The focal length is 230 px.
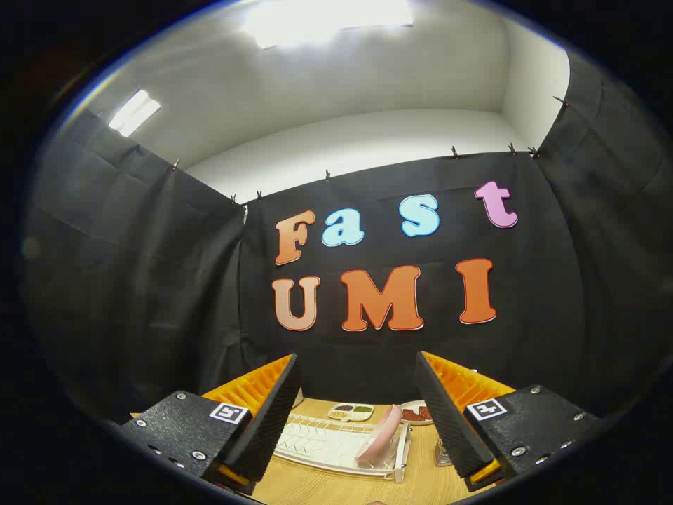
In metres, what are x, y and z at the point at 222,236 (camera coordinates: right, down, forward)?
(-0.695, -0.120, 1.279)

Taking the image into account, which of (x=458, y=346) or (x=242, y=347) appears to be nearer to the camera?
(x=458, y=346)

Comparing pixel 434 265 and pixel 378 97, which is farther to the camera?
pixel 378 97

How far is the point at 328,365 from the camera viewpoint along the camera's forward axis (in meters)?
0.895

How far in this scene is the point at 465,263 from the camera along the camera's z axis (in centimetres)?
81.3

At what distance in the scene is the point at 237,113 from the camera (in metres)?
1.716

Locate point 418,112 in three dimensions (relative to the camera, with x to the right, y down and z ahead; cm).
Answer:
(68.6, -142.9, 156.6)

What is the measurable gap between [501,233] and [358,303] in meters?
0.706

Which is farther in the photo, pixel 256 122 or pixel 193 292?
pixel 256 122

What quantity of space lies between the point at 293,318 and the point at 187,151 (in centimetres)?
262.5

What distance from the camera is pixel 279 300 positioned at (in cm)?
110.6

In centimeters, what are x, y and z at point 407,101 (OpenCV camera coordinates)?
(60.9, -161.1, 159.4)

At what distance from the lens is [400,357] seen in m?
0.791

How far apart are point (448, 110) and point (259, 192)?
1.798 meters

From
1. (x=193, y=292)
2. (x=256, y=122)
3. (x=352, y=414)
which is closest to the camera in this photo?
(x=352, y=414)

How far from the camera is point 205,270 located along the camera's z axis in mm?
1104

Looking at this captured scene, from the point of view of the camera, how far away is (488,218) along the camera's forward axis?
820 mm

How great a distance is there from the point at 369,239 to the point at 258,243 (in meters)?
0.669

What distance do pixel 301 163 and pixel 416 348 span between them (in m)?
1.666

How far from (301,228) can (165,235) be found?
74.6cm

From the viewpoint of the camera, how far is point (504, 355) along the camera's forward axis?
621 millimetres

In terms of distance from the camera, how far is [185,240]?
3.442 feet

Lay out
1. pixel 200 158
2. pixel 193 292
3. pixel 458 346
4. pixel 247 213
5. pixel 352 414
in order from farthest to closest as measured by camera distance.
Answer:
pixel 200 158
pixel 247 213
pixel 193 292
pixel 458 346
pixel 352 414
